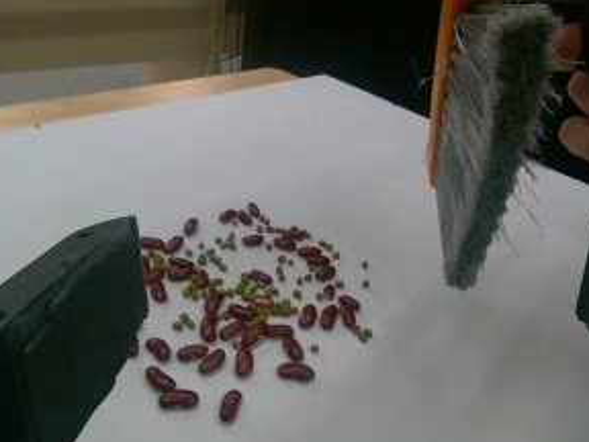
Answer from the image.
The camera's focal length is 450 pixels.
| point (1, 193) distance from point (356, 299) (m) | 0.250 |
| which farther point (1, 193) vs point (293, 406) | point (1, 193) |
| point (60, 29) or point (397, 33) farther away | point (60, 29) |
